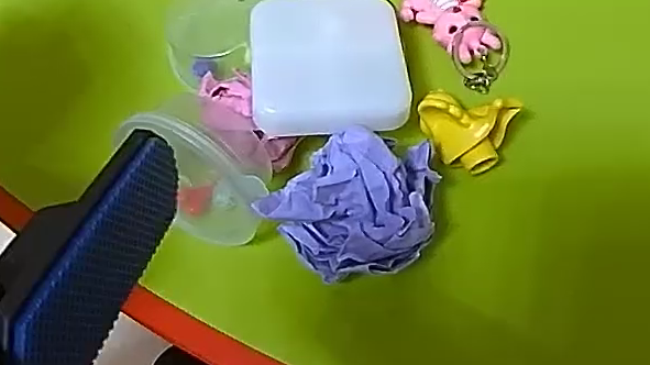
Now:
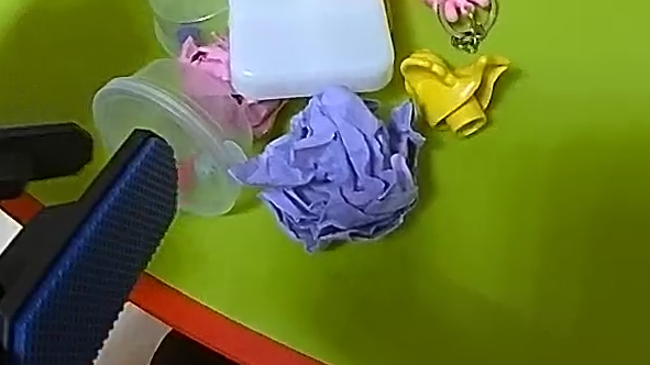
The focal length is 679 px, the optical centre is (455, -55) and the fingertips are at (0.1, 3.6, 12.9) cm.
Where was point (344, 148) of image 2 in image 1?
[364, 185]
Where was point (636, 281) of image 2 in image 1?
[637, 309]
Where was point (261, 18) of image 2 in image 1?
[281, 56]
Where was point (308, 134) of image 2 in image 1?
[329, 171]
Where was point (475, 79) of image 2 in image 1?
[489, 121]
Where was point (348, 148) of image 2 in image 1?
[368, 185]
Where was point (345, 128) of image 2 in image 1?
[366, 165]
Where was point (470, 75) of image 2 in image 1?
[484, 116]
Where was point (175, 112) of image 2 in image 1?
[196, 144]
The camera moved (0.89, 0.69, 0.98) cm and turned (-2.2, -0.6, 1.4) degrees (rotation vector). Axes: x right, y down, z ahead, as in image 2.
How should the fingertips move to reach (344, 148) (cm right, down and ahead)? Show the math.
Same point in image 1: (364, 185)
Lens distortion: small
With the camera's turn undone = (364, 185) rotated by (2.2, 0.6, -1.4) degrees = (378, 158)
Disparity in x = 378 − 344 = 34 px
Pixels from centre = 378 − 455 = -77 px
Depth = (focal length × move right − pixels from centre × move ahead) / disparity = (679 × 0.89 − (-77) × 0.98) / 34 = (604.31 − (-75.46)) / 34 = 679.77 / 34 = 20.0 cm
Right of the camera ≈ -3.4 cm
Down from the camera ≈ 6.3 cm
Offset = (right, down, depth) − fingertips = (-3.4, 6.3, 20.0) − (0.1, 3.6, 12.9) = (-3.5, 2.7, 7.1) cm
If I closed now, would that point be between the fingertips? no
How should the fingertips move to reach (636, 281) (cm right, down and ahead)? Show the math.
Same point in image 1: (637, 309)
Lens distortion: too large to triangulate
Estimated depth ≈ 19.2 cm
Right of the camera ≈ 5.8 cm
Down from the camera ≈ 10.8 cm
Offset = (right, down, depth) − fingertips = (5.8, 10.8, 19.2) − (0.1, 3.6, 12.9) = (5.7, 7.2, 6.3) cm
If I closed now, would that point be between the fingertips? no
